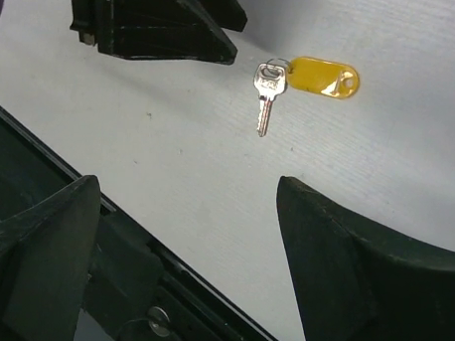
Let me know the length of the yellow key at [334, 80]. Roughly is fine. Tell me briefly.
It's about 49 mm long.

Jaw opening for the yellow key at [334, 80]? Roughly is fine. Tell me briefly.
Just about 21 mm.

